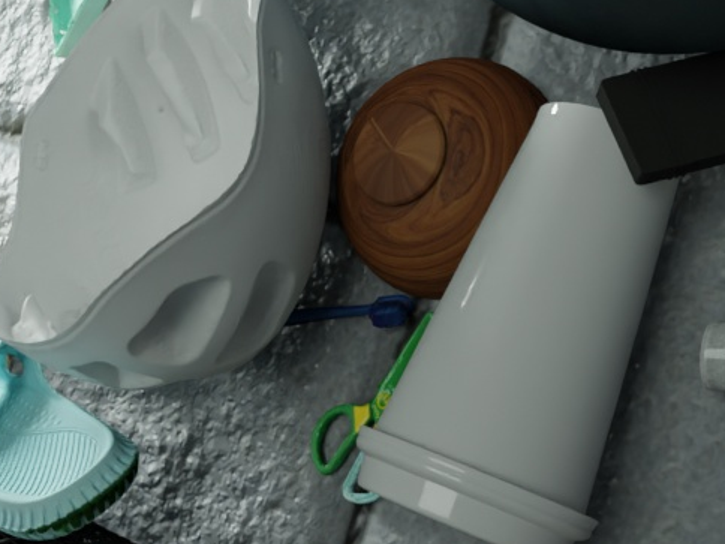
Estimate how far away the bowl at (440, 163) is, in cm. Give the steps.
Edges: (497, 62), (381, 279)
Actual size ≈ 14.3 cm
Size in pixels = √((497 - 381)² + (279 - 62)²) = 246 px
Focal length ≈ 1370 px
Distance = focal length · actual size / size in pixels = 1370 · 14.3 / 246 = 79.6 cm
